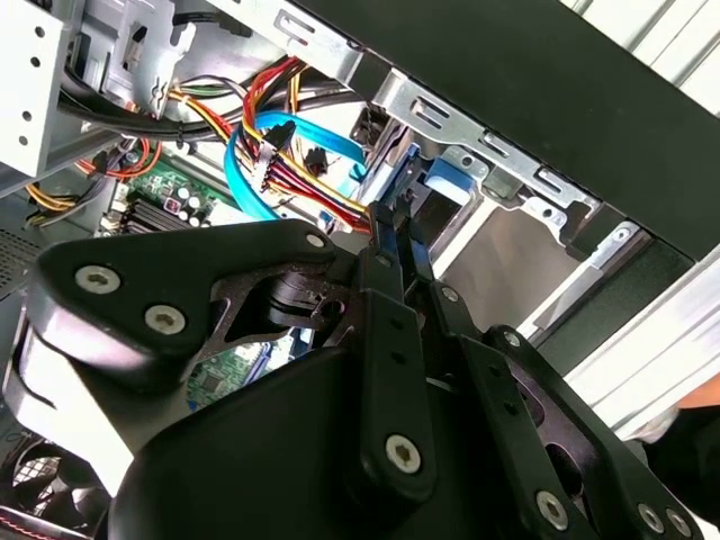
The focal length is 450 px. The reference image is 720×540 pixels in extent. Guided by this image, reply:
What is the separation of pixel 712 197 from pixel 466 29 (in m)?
0.095

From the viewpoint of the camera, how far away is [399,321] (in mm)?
94

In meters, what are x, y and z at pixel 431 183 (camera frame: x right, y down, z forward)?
(0.026, -0.030, 0.158)

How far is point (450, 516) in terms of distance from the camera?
0.067 metres

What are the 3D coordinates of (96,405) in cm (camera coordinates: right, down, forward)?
(-3.8, 2.0, 6.5)

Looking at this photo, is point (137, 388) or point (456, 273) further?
point (456, 273)

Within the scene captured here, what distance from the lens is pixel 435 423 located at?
0.272ft

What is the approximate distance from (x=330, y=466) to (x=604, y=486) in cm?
5.7

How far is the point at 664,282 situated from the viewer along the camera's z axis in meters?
0.155

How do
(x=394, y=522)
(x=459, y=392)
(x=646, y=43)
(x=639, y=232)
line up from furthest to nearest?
(x=646, y=43) > (x=639, y=232) > (x=459, y=392) > (x=394, y=522)

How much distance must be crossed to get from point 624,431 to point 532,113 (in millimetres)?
420

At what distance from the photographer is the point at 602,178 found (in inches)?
5.50

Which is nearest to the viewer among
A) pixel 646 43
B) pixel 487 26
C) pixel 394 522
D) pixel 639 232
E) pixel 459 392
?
pixel 394 522

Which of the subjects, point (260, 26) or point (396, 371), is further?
point (260, 26)

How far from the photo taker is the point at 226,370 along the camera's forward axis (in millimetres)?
423

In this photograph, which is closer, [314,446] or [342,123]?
[314,446]

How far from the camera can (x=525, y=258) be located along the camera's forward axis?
23.5 cm

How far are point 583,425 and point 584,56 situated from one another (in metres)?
0.098

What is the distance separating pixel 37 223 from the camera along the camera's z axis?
33.8 cm

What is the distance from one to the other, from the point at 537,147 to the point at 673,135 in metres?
0.040

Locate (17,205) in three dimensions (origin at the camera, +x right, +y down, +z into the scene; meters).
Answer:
(-0.270, -0.050, 0.349)

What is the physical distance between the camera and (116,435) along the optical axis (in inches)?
2.46

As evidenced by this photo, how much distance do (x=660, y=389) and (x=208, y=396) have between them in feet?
1.402
